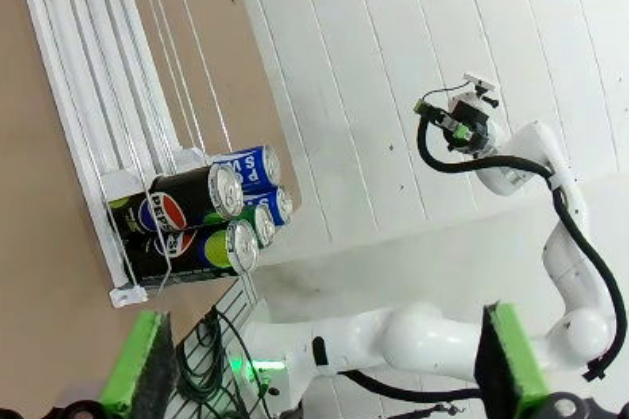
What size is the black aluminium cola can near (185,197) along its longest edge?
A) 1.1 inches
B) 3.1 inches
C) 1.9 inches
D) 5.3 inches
D
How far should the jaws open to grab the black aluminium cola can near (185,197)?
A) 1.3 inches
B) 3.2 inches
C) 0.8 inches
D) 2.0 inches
D
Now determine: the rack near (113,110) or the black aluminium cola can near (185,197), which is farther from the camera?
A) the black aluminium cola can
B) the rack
B
